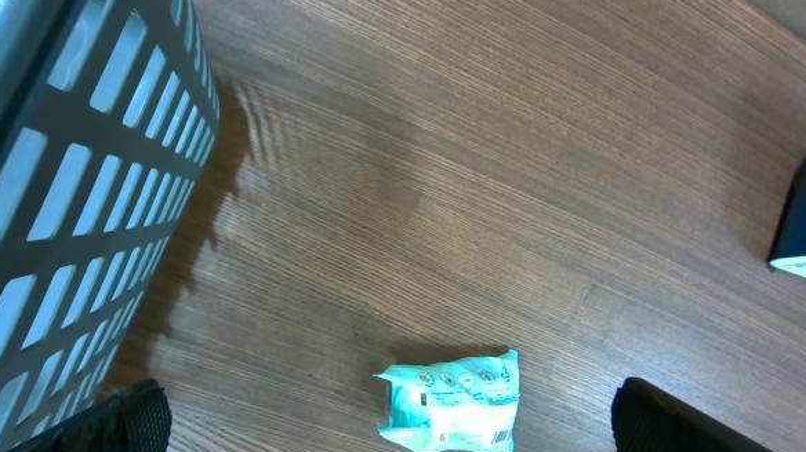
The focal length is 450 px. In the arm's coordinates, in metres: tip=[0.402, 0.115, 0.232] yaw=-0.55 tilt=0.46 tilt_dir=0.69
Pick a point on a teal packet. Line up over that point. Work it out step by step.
Teal packet: at (451, 409)
Going straight down, the gripper lands at: (339, 283)
Error right in the picture ~ 0.076 m
Error up in the picture ~ -0.085 m
Picture right, in the arm's axes = (cos(yaw), sin(yaw)) = (cos(-0.55), sin(-0.55)) = (0.853, -0.523)
Picture up, in the arm's axes = (-sin(yaw), cos(yaw)) = (0.523, 0.853)
Move = error right * picture right + error up * picture up = 0.076 * (0.853, -0.523) + (-0.085) * (0.523, 0.853) = (0.020, -0.112) m
Goal = tip + move = (0.402, 0.115) + (0.020, -0.112) = (0.422, 0.003) m
Distance to move = sqrt(0.020**2 + (-0.112)**2) = 0.114 m
Lined up to begin with (within 0.02 m)? 0.114 >= 0.02, so no
